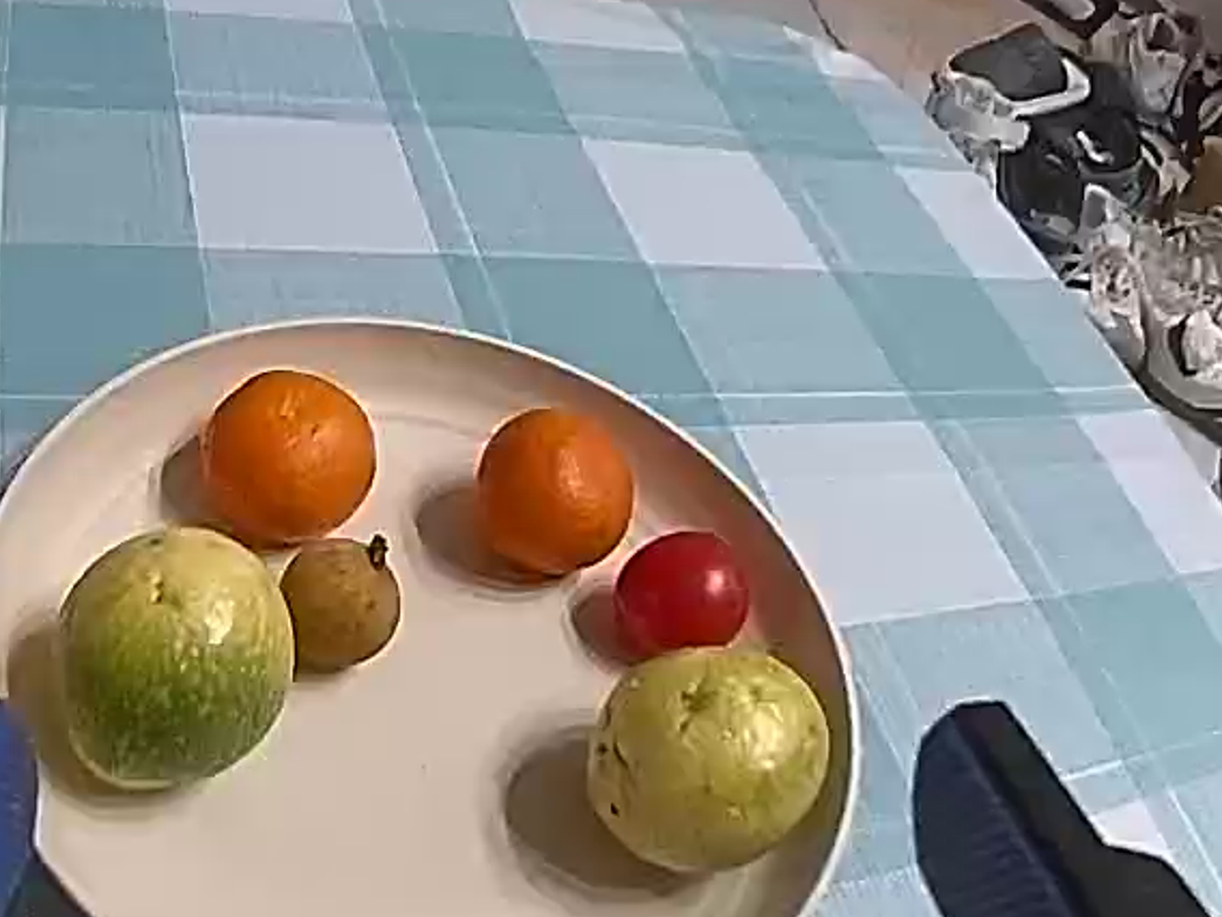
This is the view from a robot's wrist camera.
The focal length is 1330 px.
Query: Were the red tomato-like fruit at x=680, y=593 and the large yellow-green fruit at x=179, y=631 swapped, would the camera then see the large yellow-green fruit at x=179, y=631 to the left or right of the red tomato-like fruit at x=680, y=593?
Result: right
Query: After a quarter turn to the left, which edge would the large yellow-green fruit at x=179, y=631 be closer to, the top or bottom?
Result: bottom
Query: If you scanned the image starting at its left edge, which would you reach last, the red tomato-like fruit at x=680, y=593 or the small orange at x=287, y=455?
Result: the red tomato-like fruit
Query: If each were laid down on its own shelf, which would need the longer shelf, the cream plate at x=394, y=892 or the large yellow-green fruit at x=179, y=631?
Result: the cream plate
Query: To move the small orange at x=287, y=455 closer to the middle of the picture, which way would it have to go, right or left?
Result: right
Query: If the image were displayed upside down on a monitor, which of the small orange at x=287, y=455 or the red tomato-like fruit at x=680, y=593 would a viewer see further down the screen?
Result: the small orange
